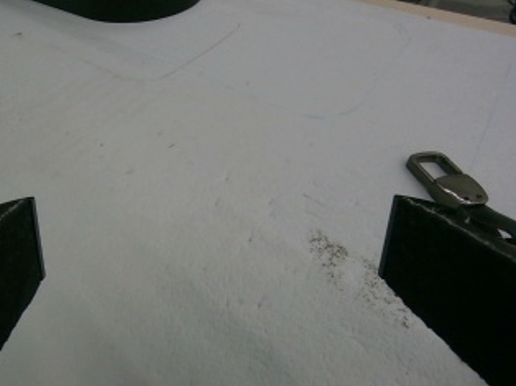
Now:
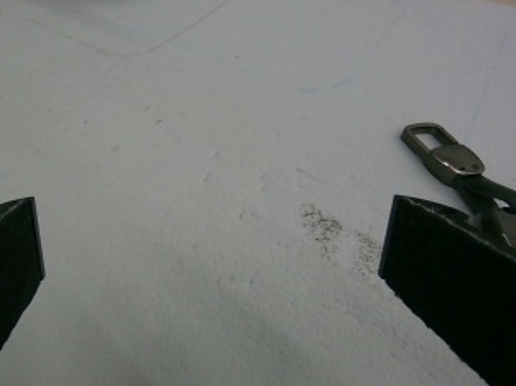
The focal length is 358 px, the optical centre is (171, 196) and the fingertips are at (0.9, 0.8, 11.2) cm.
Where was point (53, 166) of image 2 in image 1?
[70, 187]
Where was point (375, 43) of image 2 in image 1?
[381, 72]
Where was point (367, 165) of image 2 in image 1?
[373, 192]
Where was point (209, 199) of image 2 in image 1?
[219, 223]
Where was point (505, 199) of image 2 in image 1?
[508, 230]
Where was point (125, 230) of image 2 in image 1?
[139, 252]
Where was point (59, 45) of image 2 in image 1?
[78, 69]
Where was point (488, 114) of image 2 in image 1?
[493, 144]
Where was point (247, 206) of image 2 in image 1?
[256, 230]
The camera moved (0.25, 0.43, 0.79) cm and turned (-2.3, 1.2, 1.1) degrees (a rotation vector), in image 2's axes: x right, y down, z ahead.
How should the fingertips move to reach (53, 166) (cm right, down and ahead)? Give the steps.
Match in image 1: (70, 187)
Lens distortion: small, but the point shifts too little to triangulate reliably
Depth ≈ 19.3 cm
Right of the camera = (x - centre x) · depth / focal length = (53 - 171) · 19.3 / 358 = -6.4 cm
Down from the camera = (y - centre y) · depth / focal length = (166 - 196) · 19.3 / 358 = -1.6 cm
Offset = (right, down, depth) - fingertips = (-6.4, -1.6, 19.3) - (0.9, 0.8, 11.2) = (-7.3, -2.4, 8.1) cm
Between the fingers? no
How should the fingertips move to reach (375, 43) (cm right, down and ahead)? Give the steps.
Match in image 1: (381, 72)
Lens distortion: small
Without the rotation = (381, 72) rotated by (2.3, -1.2, -1.1) degrees = (372, 53)
Disparity in y = 53 - 43 = 10 px
Pixels from centre = 53 - 196 = -143 px
Depth = (focal length · move down - pixels from centre · move ahead) / disparity = (358 · 0.43 - (-143) · 0.79) / 10 = (153.94 - (-112.97)) / 10 = 266.91 / 10 = 26.7 cm
Right of the camera ≈ 15.4 cm
Down from the camera ≈ -11.5 cm
Offset = (right, down, depth) - fingertips = (15.4, -11.5, 26.7) - (0.9, 0.8, 11.2) = (14.5, -12.3, 15.5) cm
Between the fingers? no
